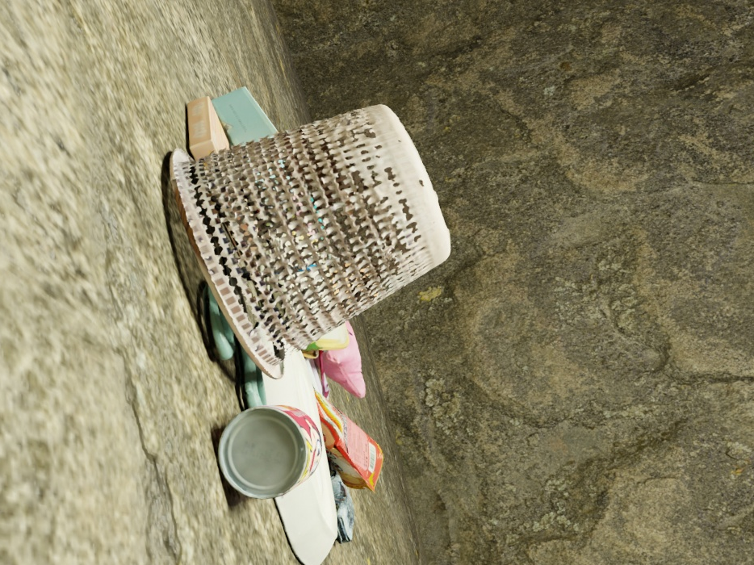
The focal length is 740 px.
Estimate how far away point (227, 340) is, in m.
0.67
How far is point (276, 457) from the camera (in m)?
0.54
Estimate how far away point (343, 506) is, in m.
0.91
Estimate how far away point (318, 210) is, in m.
1.08
